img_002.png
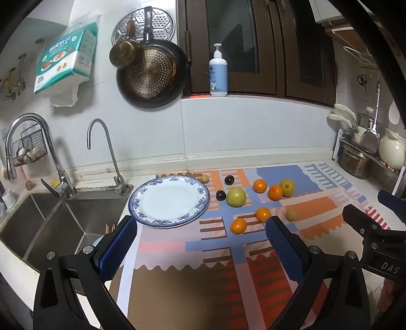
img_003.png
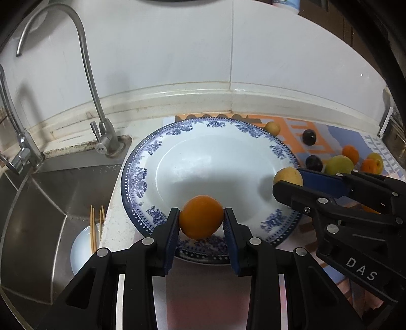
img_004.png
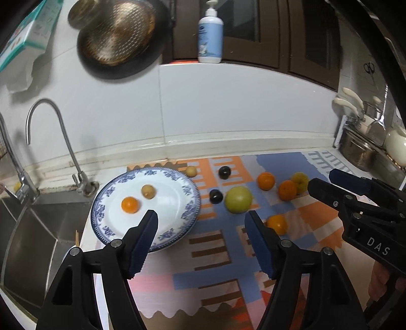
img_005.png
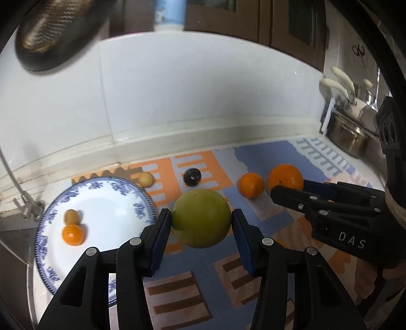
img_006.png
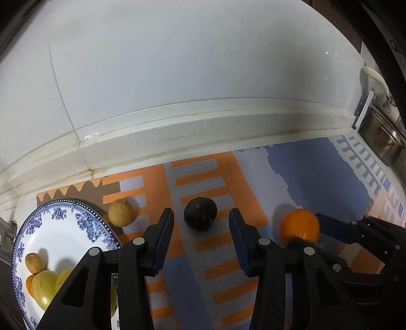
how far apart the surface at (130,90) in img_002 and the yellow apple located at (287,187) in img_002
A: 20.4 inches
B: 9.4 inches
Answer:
A
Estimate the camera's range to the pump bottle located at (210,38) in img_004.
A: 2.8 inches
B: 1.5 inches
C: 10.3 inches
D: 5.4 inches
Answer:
C
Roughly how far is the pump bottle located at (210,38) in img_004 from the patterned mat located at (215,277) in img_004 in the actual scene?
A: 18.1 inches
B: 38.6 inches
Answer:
A
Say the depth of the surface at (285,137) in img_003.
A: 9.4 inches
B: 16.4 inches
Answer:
A
